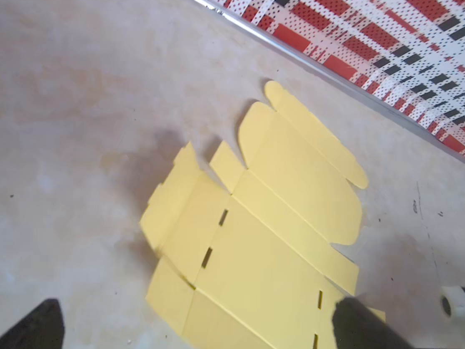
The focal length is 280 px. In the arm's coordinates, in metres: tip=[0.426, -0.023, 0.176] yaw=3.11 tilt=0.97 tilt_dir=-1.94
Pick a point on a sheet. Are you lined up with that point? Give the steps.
Sheet: at (261, 246)
Going straight down, the gripper lands at: (108, 304)
Error right in the picture: about 0.156 m
Error up in the picture: about 0.051 m
Picture right, in the arm's axes = (cos(yaw), sin(yaw)) = (cos(3.11), sin(3.11)) = (-1.000, 0.032)
Picture up, in the arm's axes = (-sin(yaw), cos(yaw)) = (-0.032, -1.000)
Move = error right * picture right + error up * picture up = 0.156 * (-1.000, 0.032) + 0.051 * (-0.032, -1.000) = (-0.158, -0.046) m
Goal = tip + move = (0.426, -0.023) + (-0.158, -0.046) = (0.268, -0.069) m
Distance to move = sqrt((-0.158)^2 + (-0.046)^2) = 0.165 m
Lined up (within 0.02 m)? 0.165 >= 0.02, so no
